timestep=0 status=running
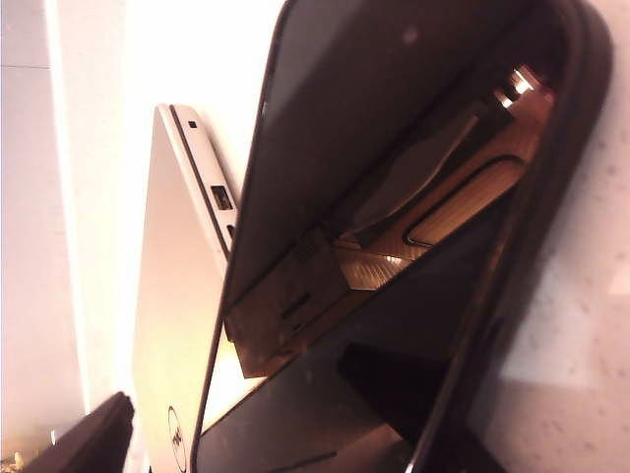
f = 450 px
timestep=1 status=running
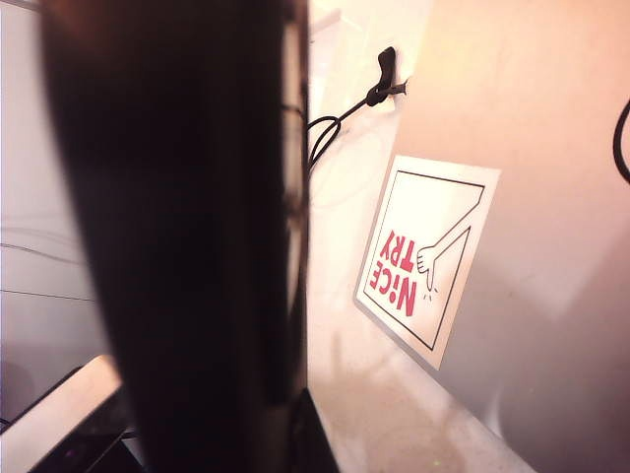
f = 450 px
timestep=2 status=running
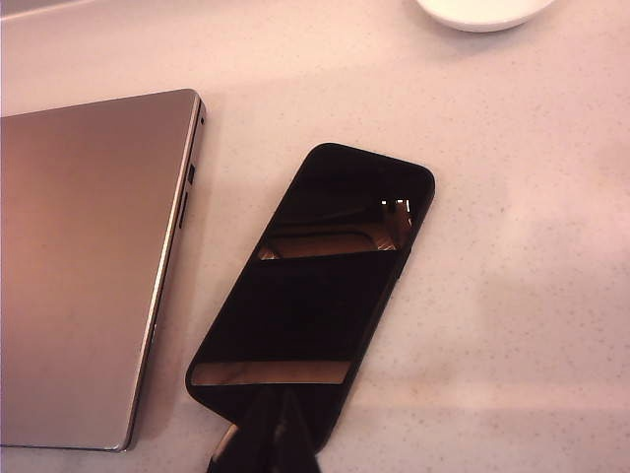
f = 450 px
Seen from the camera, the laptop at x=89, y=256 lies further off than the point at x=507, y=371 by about 5.9 centimetres.
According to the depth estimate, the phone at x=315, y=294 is 23.5 centimetres from the camera.
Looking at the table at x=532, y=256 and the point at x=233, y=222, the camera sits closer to the table at x=532, y=256.
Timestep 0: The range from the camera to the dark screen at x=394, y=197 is 8.9 centimetres.
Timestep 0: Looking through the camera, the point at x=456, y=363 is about 8.0 centimetres away.
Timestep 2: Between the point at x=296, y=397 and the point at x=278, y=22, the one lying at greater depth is the point at x=278, y=22.
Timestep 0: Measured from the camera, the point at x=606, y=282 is 6.0 centimetres away.
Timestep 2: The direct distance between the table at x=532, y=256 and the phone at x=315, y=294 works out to 11.3 centimetres.
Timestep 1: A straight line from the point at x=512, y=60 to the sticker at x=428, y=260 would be 9.5 centimetres long.
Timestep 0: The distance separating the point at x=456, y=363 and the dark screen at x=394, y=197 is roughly 3.3 centimetres.
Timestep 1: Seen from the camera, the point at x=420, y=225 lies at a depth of 23.1 centimetres.
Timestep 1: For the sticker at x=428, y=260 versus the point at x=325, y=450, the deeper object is the sticker at x=428, y=260.
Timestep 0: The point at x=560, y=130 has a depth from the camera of 6.1 centimetres.
